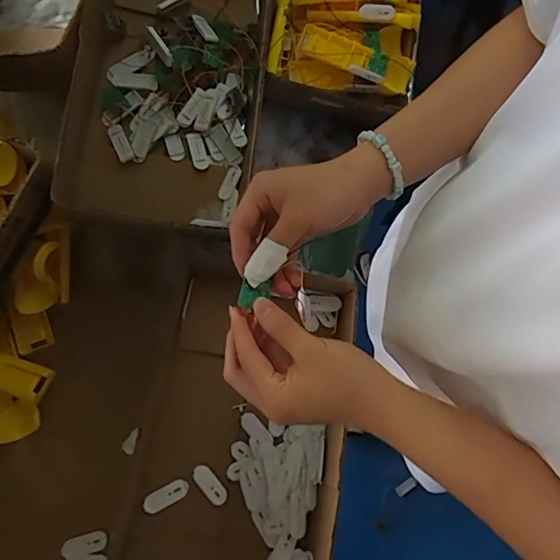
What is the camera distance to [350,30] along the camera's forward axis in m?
0.668

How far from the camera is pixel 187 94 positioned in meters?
0.652

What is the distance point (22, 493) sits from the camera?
2.079 feet

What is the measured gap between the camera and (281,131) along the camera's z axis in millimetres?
707

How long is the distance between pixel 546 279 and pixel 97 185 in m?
0.502

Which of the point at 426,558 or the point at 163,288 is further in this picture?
the point at 426,558

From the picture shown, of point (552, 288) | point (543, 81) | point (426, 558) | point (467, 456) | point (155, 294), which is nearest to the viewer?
point (552, 288)

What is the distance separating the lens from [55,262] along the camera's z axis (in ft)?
2.069

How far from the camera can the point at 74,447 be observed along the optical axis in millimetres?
662

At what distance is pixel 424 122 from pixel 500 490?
272 mm

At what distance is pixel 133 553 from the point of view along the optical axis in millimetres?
567

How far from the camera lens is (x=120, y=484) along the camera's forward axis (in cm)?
66.9

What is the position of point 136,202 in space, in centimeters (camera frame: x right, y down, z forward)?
(-17.7, -9.9, 60.4)

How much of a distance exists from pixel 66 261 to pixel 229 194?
22.7 centimetres

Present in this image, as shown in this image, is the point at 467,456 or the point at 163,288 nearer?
the point at 467,456

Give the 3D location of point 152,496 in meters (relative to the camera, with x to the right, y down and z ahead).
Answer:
(-0.142, 0.242, 0.582)

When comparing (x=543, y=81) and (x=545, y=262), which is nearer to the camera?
(x=545, y=262)

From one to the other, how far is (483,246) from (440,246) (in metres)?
0.058

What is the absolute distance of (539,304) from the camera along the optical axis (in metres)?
0.236

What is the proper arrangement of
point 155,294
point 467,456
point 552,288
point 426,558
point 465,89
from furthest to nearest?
point 426,558
point 155,294
point 465,89
point 467,456
point 552,288

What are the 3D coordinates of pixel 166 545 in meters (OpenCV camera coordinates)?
(-0.124, 0.291, 0.575)

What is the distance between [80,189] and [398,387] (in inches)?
16.41

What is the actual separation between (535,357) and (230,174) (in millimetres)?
483
